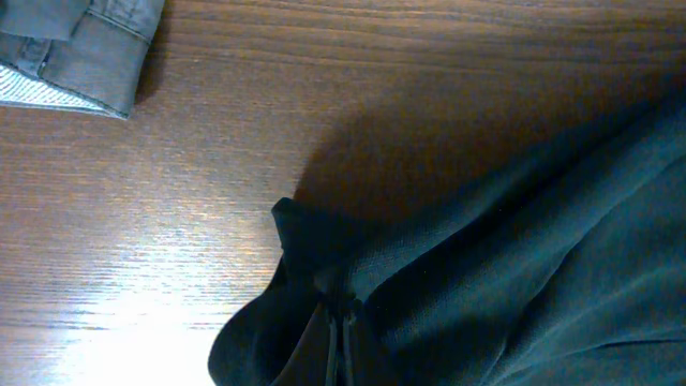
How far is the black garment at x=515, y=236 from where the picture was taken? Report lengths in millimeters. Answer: roughly 181 millimeters
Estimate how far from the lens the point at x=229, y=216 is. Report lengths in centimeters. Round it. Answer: roughly 20 centimeters
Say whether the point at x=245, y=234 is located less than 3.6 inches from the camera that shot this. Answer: no
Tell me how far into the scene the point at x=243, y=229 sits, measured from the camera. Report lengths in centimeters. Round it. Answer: roughly 20 centimeters
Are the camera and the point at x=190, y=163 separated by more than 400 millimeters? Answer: no
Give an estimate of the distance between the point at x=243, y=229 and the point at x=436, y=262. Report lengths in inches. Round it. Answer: roughly 4 inches
